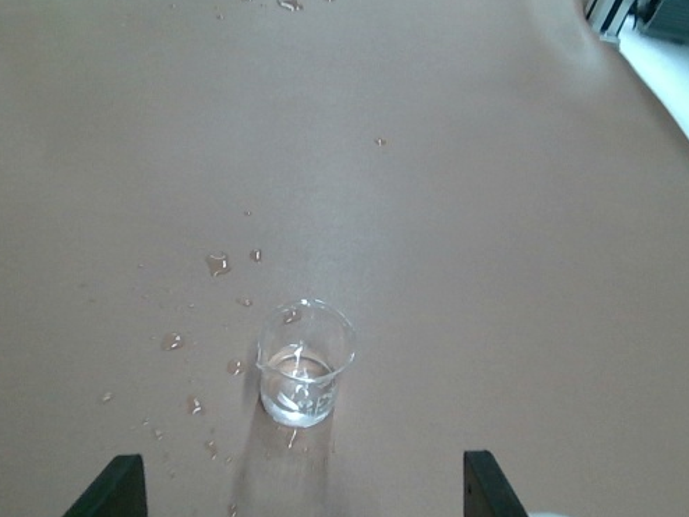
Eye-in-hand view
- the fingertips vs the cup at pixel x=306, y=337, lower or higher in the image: lower
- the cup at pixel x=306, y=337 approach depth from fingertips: 18.2cm
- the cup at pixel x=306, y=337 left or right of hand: left
